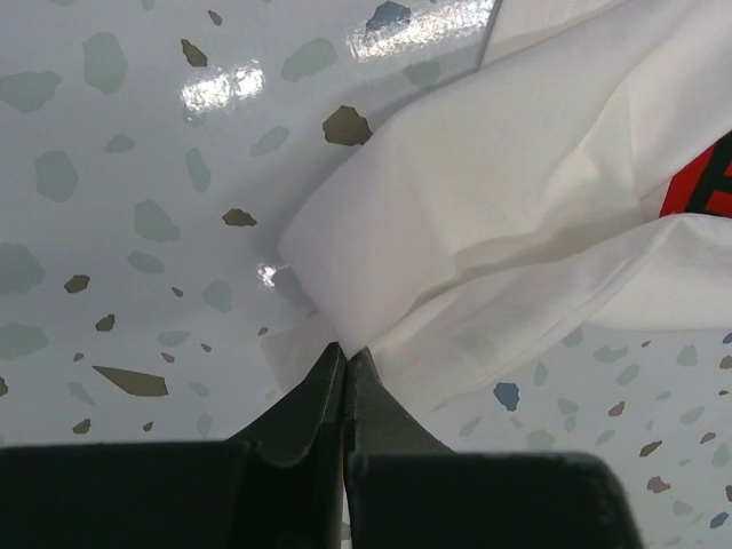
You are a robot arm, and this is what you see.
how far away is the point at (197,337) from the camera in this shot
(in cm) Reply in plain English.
The z-distance from the camera to the point at (197,337) is 19.8 centimetres.
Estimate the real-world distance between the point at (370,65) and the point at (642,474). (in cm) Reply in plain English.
As the crow flies, the point at (370,65) to the point at (642,474) is 28.7 centimetres.
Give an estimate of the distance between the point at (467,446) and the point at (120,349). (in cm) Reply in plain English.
The distance from the point at (467,446) to the point at (120,349) is 18.2 centimetres.
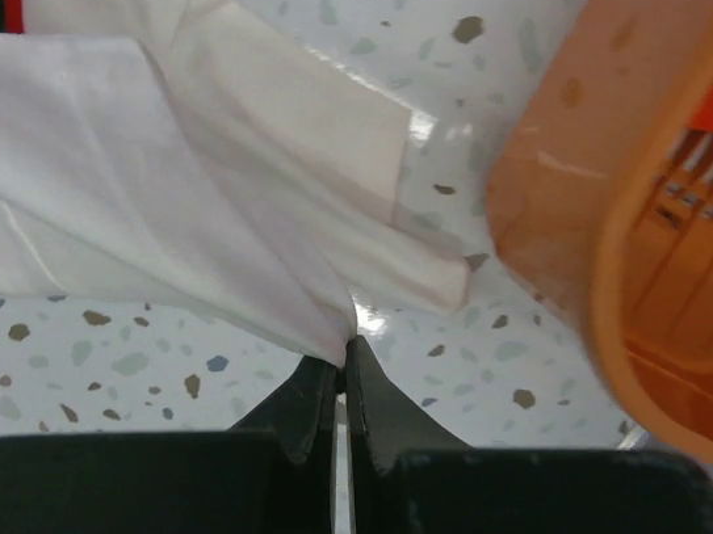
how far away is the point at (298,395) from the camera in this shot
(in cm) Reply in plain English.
The z-distance from the camera to the point at (298,395) is 9.7 centimetres.
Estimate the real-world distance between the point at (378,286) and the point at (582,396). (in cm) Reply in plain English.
As the crow flies, the point at (378,286) to the point at (582,396) is 18.2 centimetres.
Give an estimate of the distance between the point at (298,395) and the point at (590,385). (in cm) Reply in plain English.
The distance from the point at (298,395) to the point at (590,385) is 34.5 centimetres.
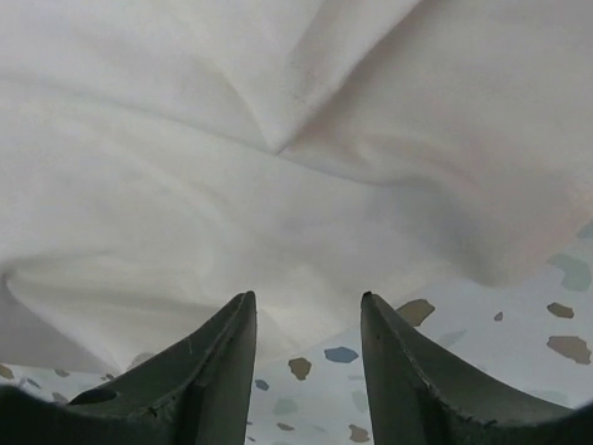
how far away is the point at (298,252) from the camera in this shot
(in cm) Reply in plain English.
The z-distance from the camera to the point at (298,252) is 18.7 centimetres.
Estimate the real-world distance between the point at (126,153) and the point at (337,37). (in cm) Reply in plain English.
As the crow flies, the point at (126,153) to the point at (337,37) is 9.0 centimetres.
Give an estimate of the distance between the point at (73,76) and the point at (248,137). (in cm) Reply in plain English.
The distance from the point at (73,76) to the point at (248,137) is 6.1 centimetres.
